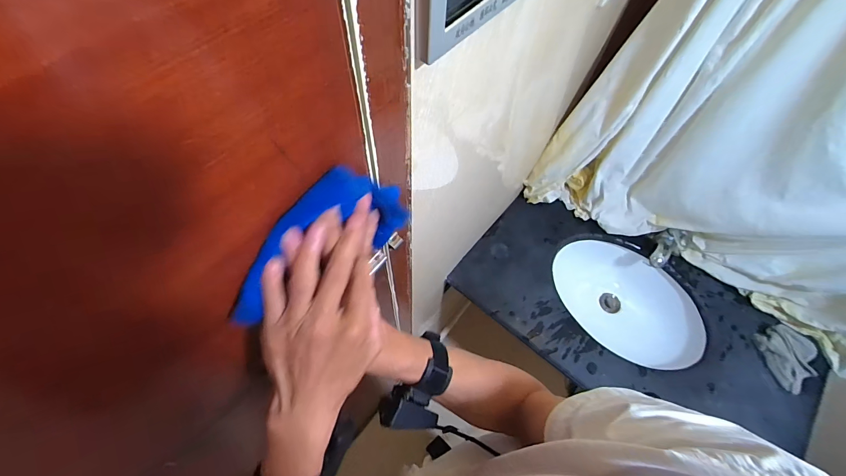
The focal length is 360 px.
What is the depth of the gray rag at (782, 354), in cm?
86.1
